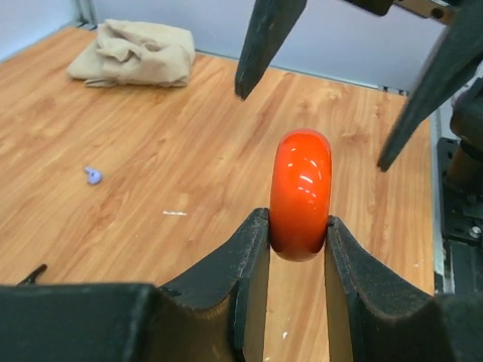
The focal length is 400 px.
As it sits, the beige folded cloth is 6.0 cm tall.
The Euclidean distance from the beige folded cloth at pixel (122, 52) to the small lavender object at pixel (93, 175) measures 22.6 cm.
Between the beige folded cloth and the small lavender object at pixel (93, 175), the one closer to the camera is the small lavender object.
